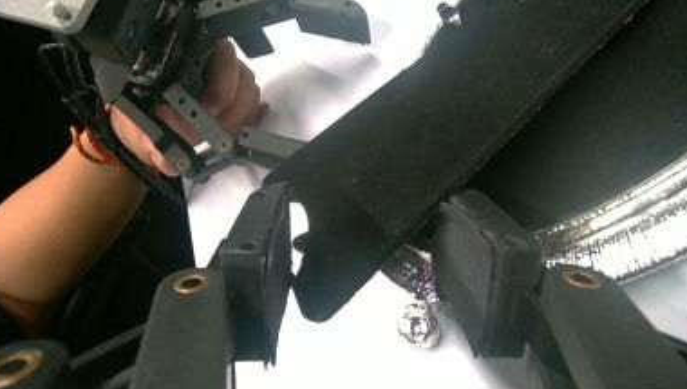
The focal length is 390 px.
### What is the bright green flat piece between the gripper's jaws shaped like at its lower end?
The flat piece is black, not green, and its lower end is rounded with a notch on one side.

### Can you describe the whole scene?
Two dark gripper jaws reach in from the bottom of the view, with a flat black piece between them and shiny silvery material nearby on a white surface. At the upper left, a person's arm reaches in, with the hand at another dark mechanical gripper. The background on the left is very dark.

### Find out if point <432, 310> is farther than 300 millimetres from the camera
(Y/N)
N

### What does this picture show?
A gripper's dark jaws are on either side of a flat black piece with shiny silver material near it, while a person's hand is at a second gripper-like device.

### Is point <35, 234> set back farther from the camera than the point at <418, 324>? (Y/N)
Y

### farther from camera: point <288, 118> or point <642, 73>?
Point <288, 118> sits farther back.

